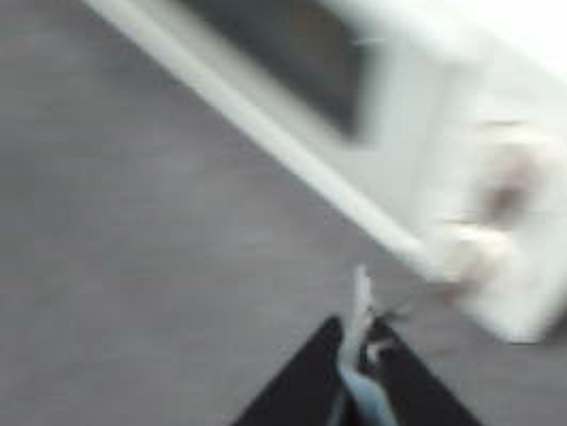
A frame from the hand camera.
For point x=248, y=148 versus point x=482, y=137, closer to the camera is point x=482, y=137.
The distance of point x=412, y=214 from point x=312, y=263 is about 7.7 cm.
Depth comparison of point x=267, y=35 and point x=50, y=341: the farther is point x=50, y=341.
